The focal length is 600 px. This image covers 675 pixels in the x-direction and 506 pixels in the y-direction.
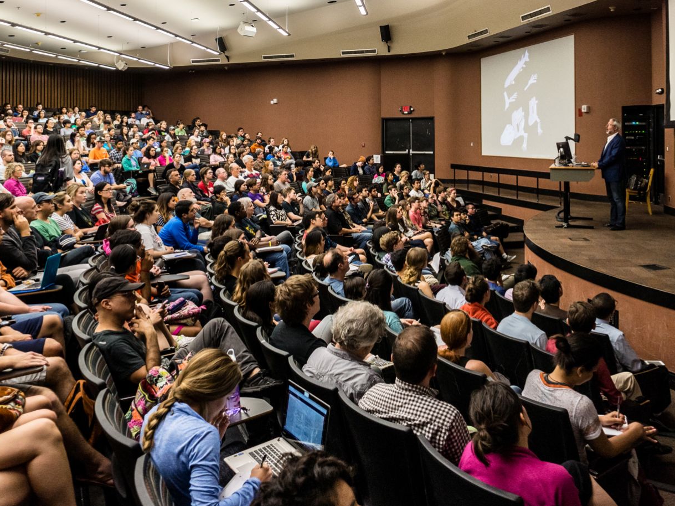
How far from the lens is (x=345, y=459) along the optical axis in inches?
89.6

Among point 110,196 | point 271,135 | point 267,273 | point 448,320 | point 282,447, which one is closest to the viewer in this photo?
point 282,447

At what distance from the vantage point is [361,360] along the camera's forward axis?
2.63 meters

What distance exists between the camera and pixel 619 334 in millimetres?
3525

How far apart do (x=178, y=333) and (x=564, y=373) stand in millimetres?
2209

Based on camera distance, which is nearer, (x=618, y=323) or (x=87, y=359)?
(x=87, y=359)

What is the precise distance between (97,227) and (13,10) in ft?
34.7

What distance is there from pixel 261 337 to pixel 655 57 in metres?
9.86

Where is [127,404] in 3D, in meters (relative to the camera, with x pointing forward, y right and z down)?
(2.55, -0.89, 0.64)

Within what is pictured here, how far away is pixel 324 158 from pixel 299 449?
16.3m

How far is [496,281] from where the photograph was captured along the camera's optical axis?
5396 millimetres

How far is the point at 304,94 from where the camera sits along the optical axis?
1820cm

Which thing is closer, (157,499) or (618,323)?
(157,499)

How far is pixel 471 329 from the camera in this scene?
10.3ft

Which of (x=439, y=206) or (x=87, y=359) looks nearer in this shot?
(x=87, y=359)

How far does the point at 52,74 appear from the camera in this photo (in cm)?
1939

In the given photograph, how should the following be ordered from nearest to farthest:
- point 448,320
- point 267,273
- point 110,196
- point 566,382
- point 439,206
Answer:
point 566,382 < point 448,320 < point 267,273 < point 110,196 < point 439,206

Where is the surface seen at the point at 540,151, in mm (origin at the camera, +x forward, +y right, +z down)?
(13187, 4481, -2225)

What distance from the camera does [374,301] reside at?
4.05 metres

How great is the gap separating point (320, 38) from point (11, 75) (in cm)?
955

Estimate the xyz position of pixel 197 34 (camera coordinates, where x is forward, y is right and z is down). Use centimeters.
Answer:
(1759, -408, -639)

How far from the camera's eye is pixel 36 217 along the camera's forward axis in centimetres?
544

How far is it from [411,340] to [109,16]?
49.2 ft
